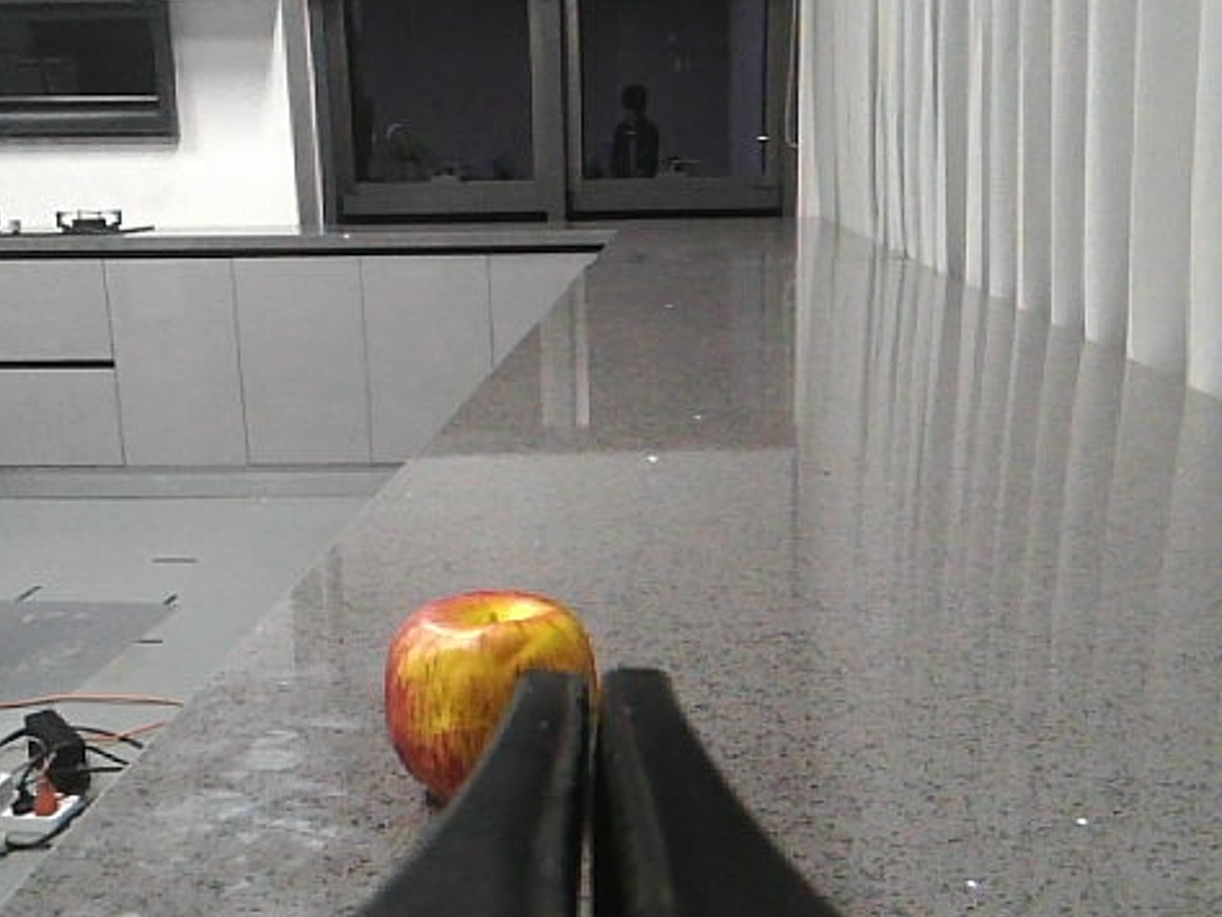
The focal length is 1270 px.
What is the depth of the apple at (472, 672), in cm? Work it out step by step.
True size ≈ 7.1 cm
Edge pixels: (391, 738), (558, 604)
Size in pixels = √((558 - 391)² + (738 - 604)²) = 214 px
Distance = focal length × true size / size in pixels = 1270 × 7.1 / 214 = 42.1 cm
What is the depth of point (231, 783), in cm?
45.4
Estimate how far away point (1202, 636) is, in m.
0.564
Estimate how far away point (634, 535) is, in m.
0.738
